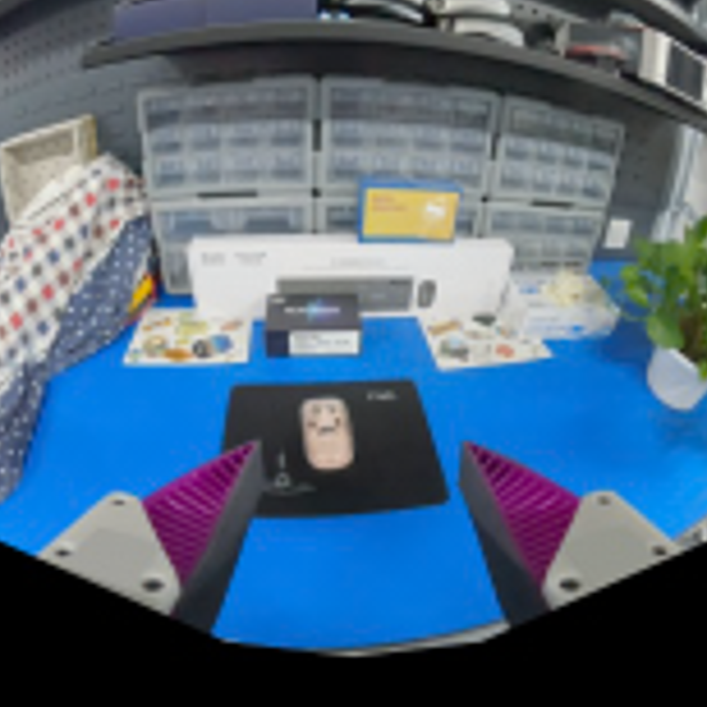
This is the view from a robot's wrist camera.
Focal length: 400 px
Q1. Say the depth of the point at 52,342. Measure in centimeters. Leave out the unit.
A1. 50.6

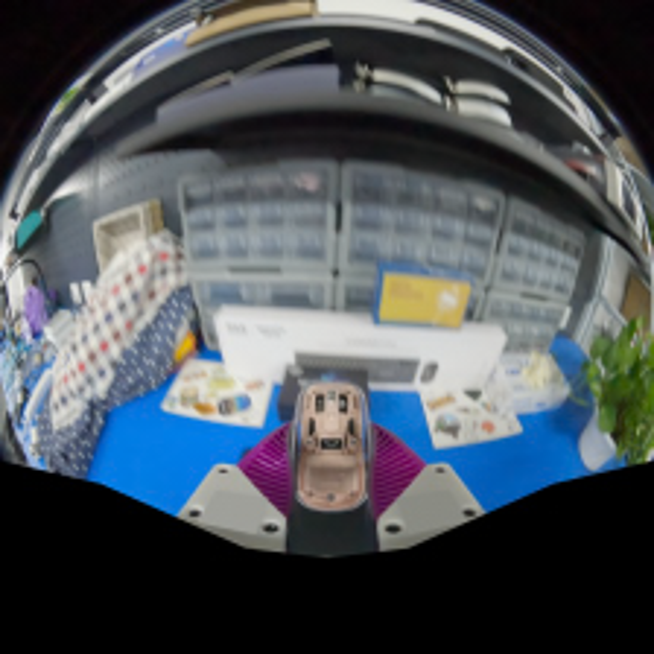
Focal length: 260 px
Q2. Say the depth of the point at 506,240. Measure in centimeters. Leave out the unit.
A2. 36.0

